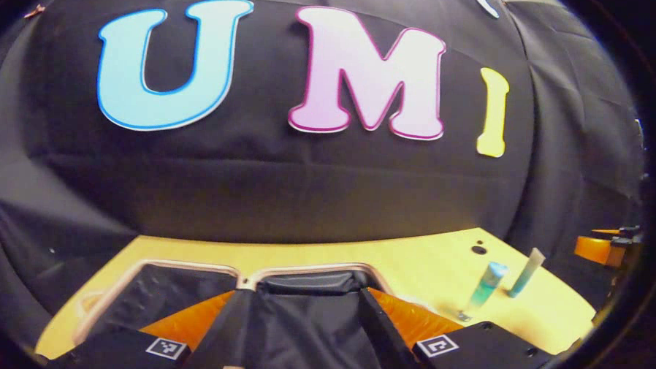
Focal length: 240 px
lens-to-surface at column 283, row 212 distance (millimeters):
524
which nearer the surface at column 399, row 126 or the surface at column 196, row 89:
surface at column 196, row 89
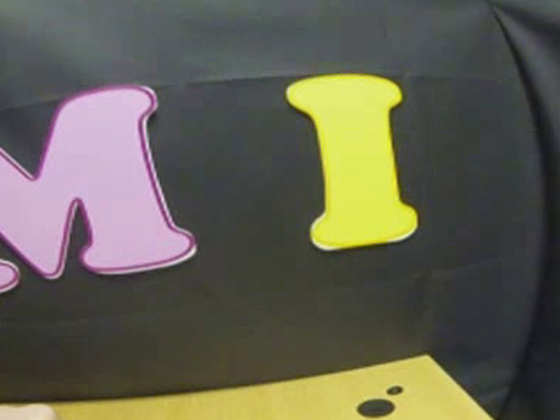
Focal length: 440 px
lens-to-surface at column 478, row 350 distance (millimeters):
743
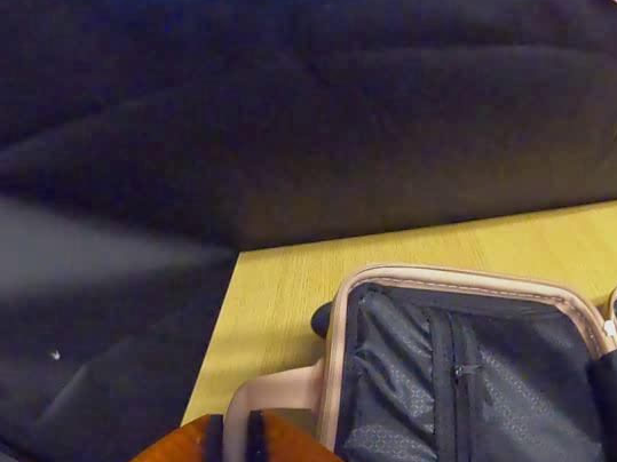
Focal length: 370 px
lens-to-surface at column 406, row 257 distance (millimeters):
439
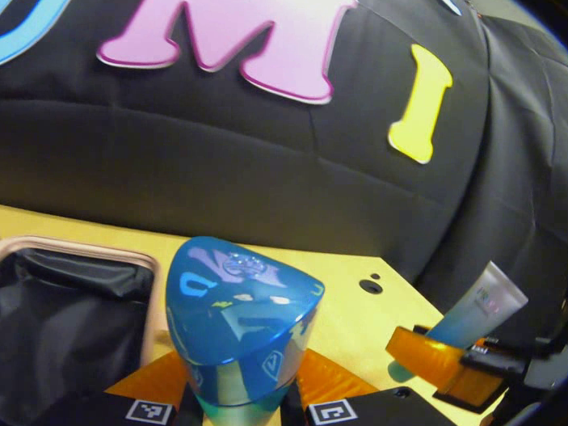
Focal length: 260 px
lens-to-surface at column 413, row 250 distance (millimeters):
674
